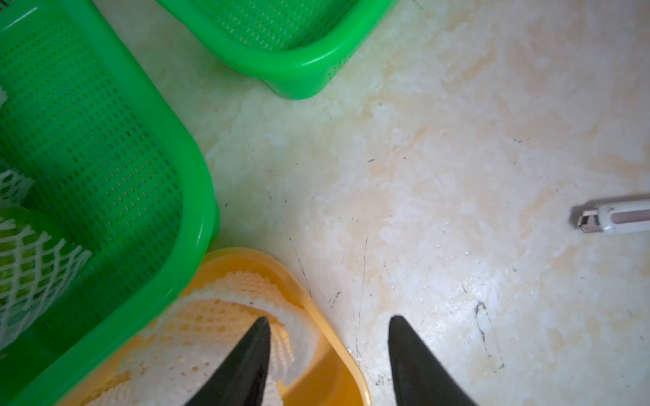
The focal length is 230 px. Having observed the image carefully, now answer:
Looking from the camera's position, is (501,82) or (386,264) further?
(501,82)

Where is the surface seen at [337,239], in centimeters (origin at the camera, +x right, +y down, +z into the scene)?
(0.9, 3.5, 22.1)

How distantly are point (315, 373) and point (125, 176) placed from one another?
9.95 inches

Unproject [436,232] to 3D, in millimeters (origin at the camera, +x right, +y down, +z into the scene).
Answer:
(105, 29, 222)

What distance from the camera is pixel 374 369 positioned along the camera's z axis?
20.5 cm

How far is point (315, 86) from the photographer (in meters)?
0.213

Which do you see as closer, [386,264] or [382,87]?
[386,264]

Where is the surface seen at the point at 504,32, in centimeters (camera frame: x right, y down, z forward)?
(19.3, -17.4, 25.1)

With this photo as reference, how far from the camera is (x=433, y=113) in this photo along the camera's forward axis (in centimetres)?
23.8

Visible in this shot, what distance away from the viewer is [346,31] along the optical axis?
0.141 m

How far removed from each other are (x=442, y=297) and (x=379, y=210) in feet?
0.313

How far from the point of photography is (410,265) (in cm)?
21.8

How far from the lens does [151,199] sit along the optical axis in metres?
0.223

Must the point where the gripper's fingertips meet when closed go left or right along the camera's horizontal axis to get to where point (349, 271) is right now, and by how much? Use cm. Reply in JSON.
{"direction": "right", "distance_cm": 2.0}

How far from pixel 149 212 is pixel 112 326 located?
126 mm

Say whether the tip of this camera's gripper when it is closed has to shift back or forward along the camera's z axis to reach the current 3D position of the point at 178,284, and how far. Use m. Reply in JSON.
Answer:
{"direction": "forward", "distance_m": 0.031}

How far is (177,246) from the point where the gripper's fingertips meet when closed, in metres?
0.095

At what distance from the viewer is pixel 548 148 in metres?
0.233

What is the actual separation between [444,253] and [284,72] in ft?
0.656

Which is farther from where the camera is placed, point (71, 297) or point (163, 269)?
point (71, 297)

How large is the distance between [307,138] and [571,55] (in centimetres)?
29.9

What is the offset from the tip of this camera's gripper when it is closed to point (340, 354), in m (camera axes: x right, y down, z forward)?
(0.008, 0.042, 0.051)

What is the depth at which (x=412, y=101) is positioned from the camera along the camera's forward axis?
0.240 m

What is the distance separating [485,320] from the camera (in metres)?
0.211

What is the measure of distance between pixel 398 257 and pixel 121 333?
0.665 feet
